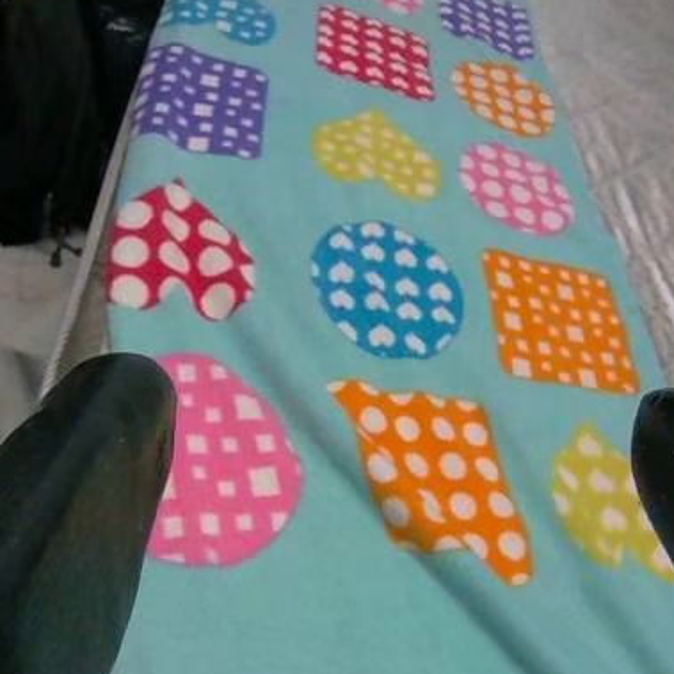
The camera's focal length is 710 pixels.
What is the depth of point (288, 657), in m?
0.374
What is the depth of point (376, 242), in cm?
59.1
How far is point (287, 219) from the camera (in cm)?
57.0
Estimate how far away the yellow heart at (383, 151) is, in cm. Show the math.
Actual size ≈ 12.3 cm
Opposite edges: (314, 133), (438, 166)
Size in the image = √((438 - 314)² + (166 - 133)²) = 128 px
Depth = focal length × actual size / size in the image = 710 × 12.3 / 128 = 68.2 cm
